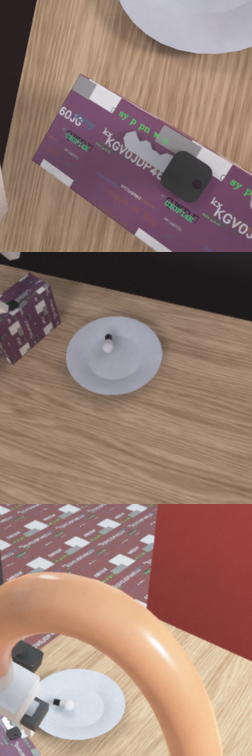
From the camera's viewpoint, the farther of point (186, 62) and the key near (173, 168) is point (186, 62).
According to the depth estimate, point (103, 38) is 24 centimeters from the camera.
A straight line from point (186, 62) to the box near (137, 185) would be 13 centimeters long.
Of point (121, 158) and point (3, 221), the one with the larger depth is point (3, 221).
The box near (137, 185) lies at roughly 13 centimeters from the camera.
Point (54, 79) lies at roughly 25 centimeters from the camera.
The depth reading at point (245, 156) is 20 centimeters.
